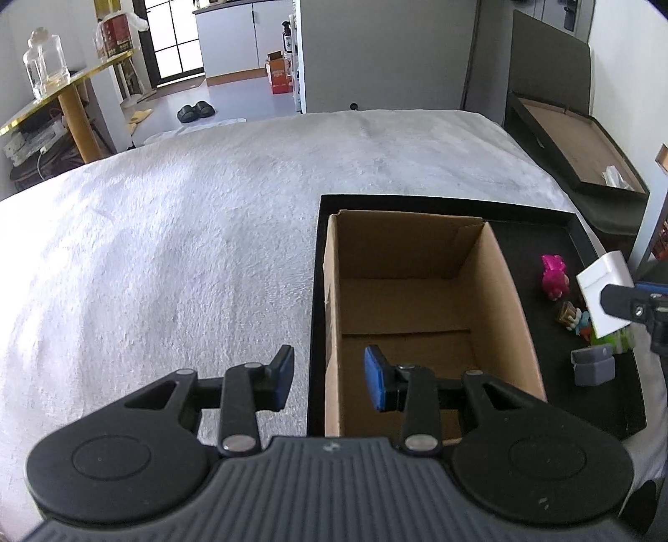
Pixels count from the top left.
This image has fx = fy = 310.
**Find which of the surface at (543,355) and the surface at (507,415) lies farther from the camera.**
The surface at (543,355)

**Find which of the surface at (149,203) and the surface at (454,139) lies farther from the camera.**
The surface at (454,139)

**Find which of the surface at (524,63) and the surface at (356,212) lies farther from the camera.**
The surface at (524,63)

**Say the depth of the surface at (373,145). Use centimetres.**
55.5 cm

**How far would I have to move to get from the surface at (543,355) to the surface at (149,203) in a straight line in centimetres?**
63.0 cm

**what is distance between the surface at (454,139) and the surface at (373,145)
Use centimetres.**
17.7 cm

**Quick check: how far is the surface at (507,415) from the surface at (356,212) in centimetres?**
22.6 cm

